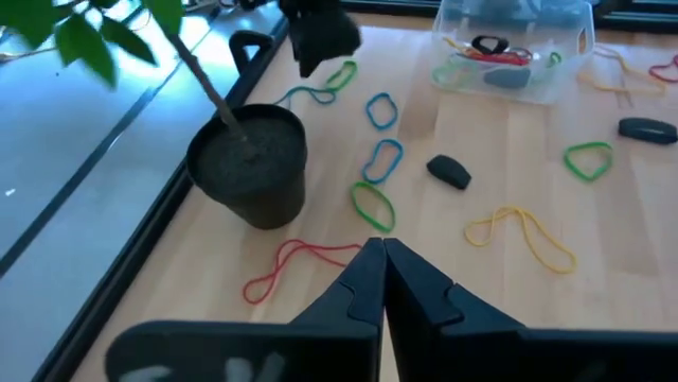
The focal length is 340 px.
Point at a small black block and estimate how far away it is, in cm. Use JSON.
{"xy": [446, 169], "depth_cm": 40.6}
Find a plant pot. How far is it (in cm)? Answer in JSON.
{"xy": [250, 181], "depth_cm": 33.1}
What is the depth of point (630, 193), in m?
0.384
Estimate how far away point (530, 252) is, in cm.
35.6
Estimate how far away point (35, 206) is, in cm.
156.5
